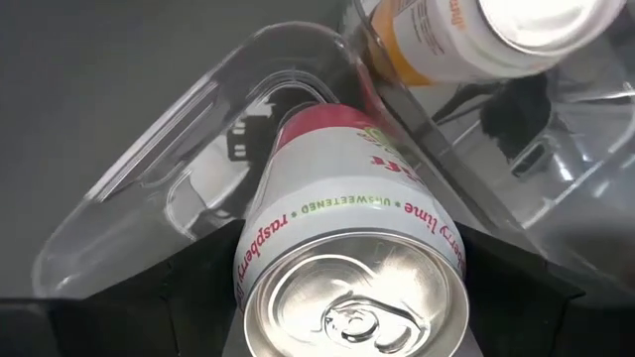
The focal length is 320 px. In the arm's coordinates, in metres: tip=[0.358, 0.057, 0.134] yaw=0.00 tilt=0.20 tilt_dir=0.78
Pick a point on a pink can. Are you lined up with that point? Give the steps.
Pink can: at (353, 268)
Where the gripper would land: (350, 238)
Error right in the picture ≈ -0.005 m
Error up in the picture ≈ 0.003 m
Picture right, in the arm's axes = (cos(yaw), sin(yaw)) = (cos(0.00), sin(0.00)) = (1.000, 0.000)
Picture up, in the arm's axes = (-sin(yaw), cos(yaw)) = (0.000, 1.000)
Move = error right * picture right + error up * picture up = -0.005 * (1.000, 0.000) + 0.003 * (0.000, 1.000) = (-0.005, 0.003) m
Goal = tip + move = (0.358, 0.057) + (-0.005, 0.003) = (0.353, 0.060) m
Length of the move = sqrt((-0.005)^2 + 0.003^2) = 0.006 m
Lined up (within 0.02 m)? 0.006 < 0.02, so yes
